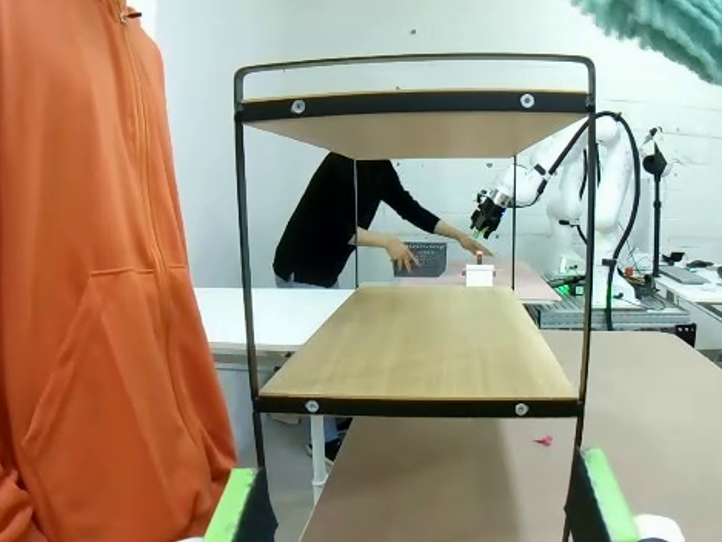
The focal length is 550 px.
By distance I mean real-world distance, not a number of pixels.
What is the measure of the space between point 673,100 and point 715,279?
1.760m

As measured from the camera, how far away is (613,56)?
3.302 m

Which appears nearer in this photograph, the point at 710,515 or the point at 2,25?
the point at 2,25

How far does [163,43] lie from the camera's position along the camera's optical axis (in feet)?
6.343

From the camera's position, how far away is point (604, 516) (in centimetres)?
10.4

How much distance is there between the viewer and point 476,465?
54.8 cm

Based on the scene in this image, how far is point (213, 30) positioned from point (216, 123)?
445 millimetres

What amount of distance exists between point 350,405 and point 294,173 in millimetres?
3352

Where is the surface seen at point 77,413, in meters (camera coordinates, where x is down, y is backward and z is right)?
(0.125, -0.454, -0.262)

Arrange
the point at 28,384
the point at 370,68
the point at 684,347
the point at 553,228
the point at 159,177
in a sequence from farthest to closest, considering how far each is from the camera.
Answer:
the point at 370,68 → the point at 553,228 → the point at 684,347 → the point at 159,177 → the point at 28,384

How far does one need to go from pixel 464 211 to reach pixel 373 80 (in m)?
1.045

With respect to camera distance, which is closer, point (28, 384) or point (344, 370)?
point (344, 370)

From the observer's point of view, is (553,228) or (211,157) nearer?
(211,157)

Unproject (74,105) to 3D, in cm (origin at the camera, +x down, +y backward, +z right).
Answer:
(-15.5, -44.9, -26.1)

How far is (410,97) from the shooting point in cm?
29.6

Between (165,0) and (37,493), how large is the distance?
78.11 inches

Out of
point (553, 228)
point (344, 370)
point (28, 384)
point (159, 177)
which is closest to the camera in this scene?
point (344, 370)

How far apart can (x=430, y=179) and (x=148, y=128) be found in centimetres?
305.6

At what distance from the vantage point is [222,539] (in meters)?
0.104

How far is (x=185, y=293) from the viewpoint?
2.042 feet

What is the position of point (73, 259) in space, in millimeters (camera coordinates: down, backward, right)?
(-15, -455, -259)

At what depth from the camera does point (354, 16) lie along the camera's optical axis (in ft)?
11.426

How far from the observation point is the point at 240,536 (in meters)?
0.109
